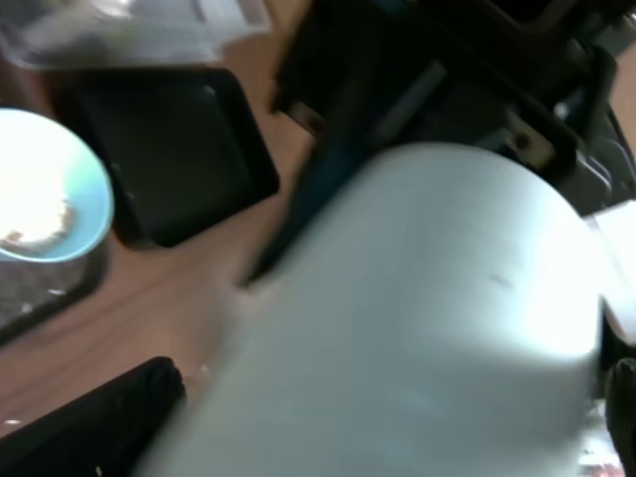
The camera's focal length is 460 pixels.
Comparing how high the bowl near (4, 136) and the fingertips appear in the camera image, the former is higher.
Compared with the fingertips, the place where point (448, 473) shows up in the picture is lower.
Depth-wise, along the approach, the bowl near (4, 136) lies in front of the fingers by 28 cm.
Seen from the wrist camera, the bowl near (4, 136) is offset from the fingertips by 30 cm to the left.
